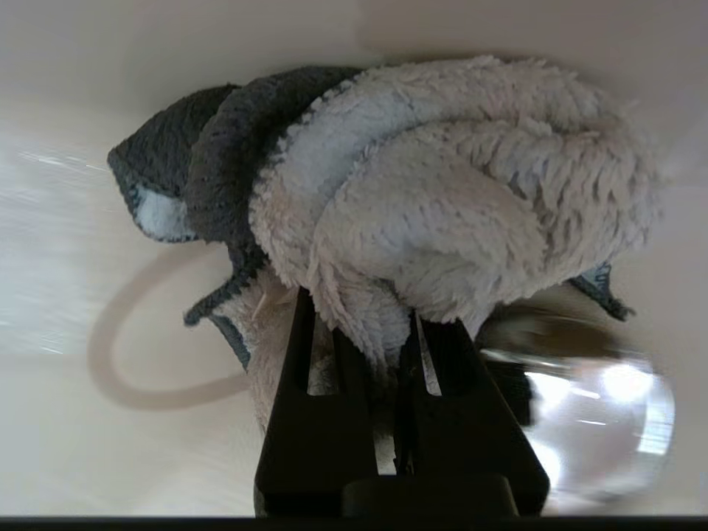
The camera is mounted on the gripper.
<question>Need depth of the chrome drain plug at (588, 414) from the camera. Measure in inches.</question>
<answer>6.2</answer>
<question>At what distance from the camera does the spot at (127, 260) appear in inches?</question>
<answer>5.7</answer>
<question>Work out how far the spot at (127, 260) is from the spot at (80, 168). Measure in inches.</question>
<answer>1.2</answer>
